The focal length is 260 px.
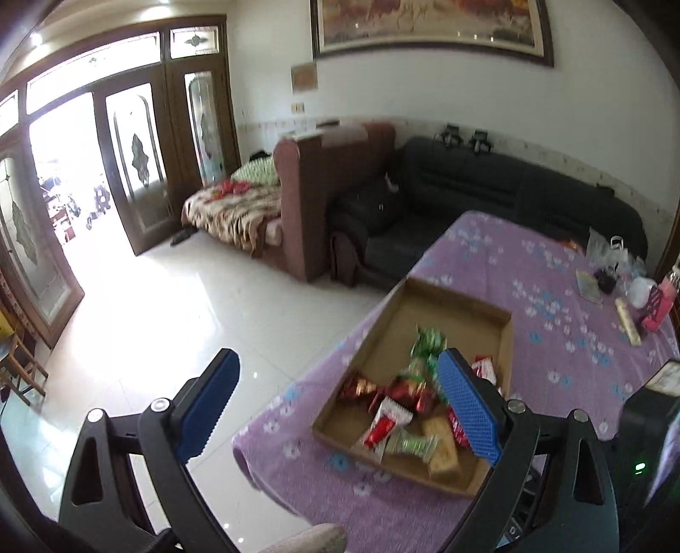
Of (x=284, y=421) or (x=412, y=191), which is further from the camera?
(x=412, y=191)

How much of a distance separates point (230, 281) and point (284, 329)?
24.91 inches

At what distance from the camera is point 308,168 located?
120.3 centimetres

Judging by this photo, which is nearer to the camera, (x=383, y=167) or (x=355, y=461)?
(x=355, y=461)

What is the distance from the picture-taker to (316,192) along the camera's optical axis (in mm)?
1326

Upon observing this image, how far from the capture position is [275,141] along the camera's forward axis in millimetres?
2422

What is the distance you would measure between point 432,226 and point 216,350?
1.39m

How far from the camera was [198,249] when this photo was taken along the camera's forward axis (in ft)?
6.93

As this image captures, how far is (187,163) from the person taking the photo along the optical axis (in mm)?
2277

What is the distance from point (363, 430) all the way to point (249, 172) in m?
2.42

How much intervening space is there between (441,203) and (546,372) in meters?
1.33

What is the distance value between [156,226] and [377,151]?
7.511 feet

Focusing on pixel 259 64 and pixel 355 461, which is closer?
pixel 355 461

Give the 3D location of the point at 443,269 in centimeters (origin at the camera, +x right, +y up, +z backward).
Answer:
(21.9, 2.4, -50.8)

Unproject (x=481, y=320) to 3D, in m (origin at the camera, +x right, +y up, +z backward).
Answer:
(0.244, -0.067, -0.393)

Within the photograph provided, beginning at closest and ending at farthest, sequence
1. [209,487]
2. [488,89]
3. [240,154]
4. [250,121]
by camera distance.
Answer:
[209,487] → [488,89] → [250,121] → [240,154]

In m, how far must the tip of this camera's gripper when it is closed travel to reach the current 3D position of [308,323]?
1.31

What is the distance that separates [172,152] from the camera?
6.817 feet

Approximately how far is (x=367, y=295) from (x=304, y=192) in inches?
27.67

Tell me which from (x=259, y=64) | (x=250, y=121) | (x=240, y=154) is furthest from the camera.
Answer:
(x=240, y=154)

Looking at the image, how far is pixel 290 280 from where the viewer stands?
170.5cm

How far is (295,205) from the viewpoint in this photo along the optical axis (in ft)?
4.32

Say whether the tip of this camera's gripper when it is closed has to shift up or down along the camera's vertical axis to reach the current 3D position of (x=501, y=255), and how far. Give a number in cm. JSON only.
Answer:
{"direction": "up", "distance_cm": 9.7}

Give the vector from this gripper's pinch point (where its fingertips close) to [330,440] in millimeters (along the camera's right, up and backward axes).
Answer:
(-7, -127, -99)

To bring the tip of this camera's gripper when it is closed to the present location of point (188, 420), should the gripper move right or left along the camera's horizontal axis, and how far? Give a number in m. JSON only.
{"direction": "left", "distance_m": 0.047}

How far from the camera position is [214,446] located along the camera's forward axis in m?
0.85

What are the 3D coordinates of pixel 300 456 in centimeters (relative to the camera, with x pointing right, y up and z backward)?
(-4.2, -19.6, -24.3)
